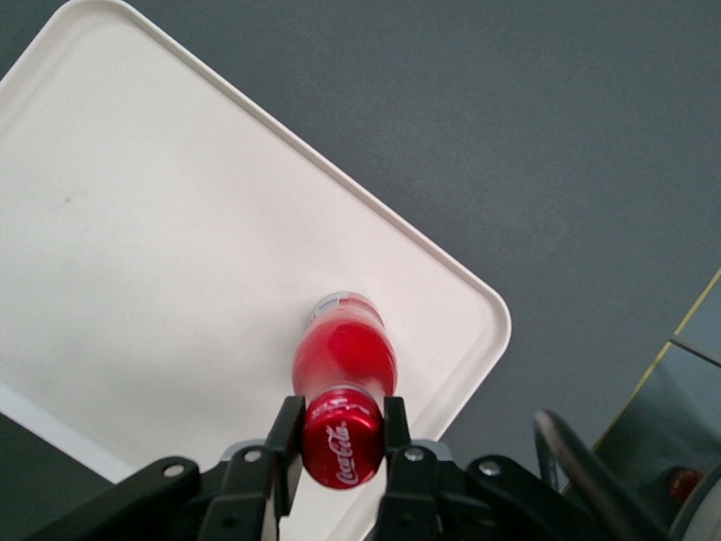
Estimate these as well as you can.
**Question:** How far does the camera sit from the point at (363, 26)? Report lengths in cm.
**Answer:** About 30.1 cm.

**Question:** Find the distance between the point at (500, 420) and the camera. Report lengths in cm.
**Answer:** About 33.0 cm.

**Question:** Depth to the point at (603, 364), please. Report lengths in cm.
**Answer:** 33.8 cm.

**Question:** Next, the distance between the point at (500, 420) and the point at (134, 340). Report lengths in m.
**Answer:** They're about 0.270 m apart.

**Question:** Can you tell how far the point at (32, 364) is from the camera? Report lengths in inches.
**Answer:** Approximately 11.2 in.

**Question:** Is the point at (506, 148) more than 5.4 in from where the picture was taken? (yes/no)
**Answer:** yes

